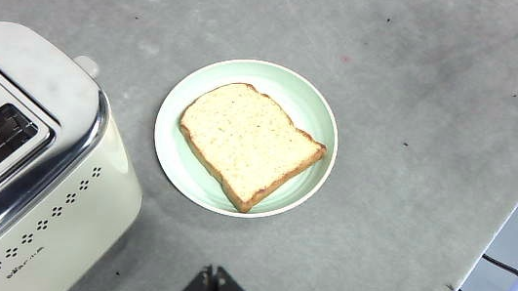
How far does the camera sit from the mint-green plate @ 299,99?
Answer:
About 52 centimetres.
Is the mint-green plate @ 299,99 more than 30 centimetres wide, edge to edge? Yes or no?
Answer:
No.
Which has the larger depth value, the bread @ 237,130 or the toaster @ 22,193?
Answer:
It would be the bread.
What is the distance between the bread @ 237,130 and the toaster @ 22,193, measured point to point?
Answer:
About 27 centimetres, straight-line.
